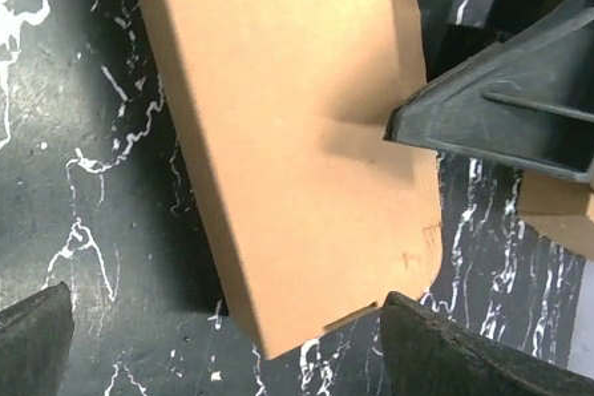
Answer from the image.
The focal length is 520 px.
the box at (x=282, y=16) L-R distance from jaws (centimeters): 2.1 right
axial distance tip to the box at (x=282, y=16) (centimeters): 10.9
